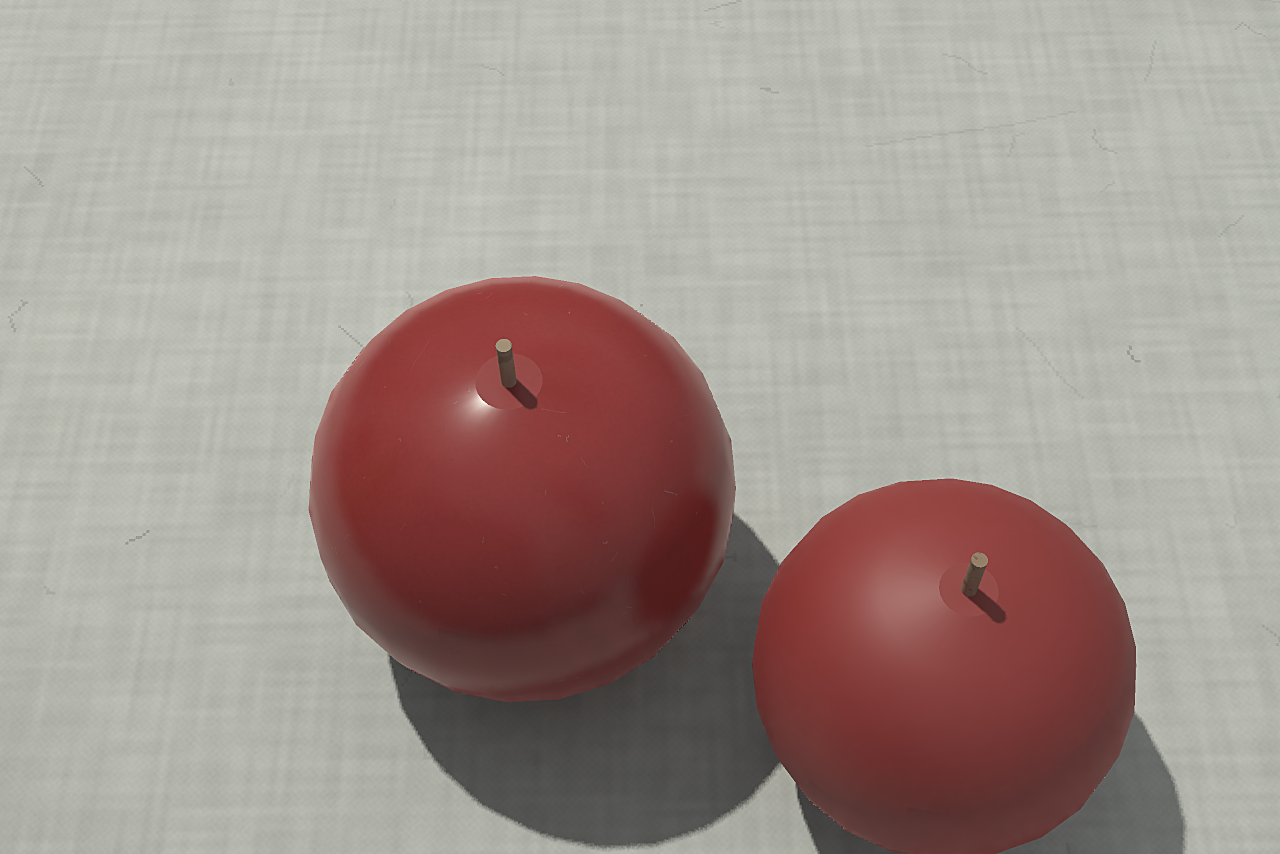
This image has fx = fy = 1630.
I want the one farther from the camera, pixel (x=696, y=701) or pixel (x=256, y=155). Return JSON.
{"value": "pixel (x=256, y=155)"}

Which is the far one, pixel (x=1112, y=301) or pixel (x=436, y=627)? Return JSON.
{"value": "pixel (x=1112, y=301)"}

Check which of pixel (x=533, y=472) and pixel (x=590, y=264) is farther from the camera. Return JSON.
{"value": "pixel (x=590, y=264)"}

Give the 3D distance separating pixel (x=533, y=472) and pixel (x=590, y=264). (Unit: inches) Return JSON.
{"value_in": 4.5}

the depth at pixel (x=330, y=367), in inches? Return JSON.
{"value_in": 13.7}

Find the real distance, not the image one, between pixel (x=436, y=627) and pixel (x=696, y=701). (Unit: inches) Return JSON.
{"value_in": 2.6}

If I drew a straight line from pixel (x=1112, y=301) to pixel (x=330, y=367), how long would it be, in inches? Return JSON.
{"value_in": 6.7}

